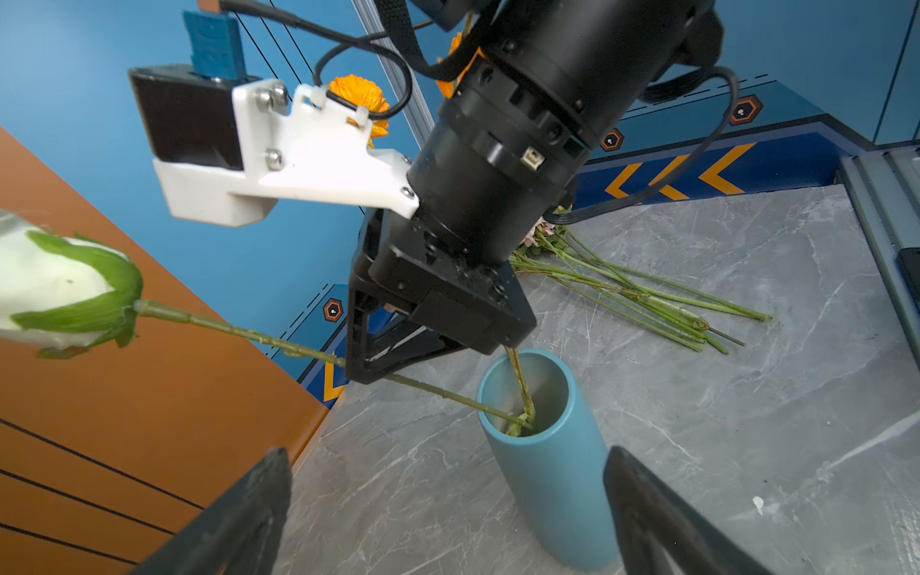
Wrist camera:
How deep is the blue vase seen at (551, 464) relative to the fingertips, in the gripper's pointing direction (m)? 0.075 metres
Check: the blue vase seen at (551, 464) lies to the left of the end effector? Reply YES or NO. NO
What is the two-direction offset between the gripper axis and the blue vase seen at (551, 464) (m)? right: 0.068 metres, down: 0.104 metres
